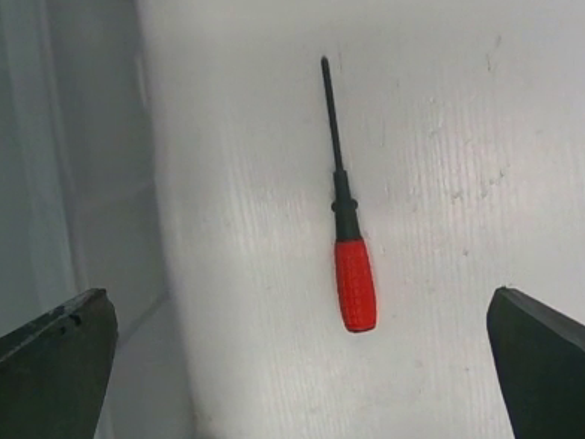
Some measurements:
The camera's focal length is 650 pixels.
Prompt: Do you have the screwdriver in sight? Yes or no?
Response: Yes.

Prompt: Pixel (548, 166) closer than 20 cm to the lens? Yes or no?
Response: No.

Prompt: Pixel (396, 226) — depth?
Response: 39.6 cm.

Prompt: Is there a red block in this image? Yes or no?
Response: No.

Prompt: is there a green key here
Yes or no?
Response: No.

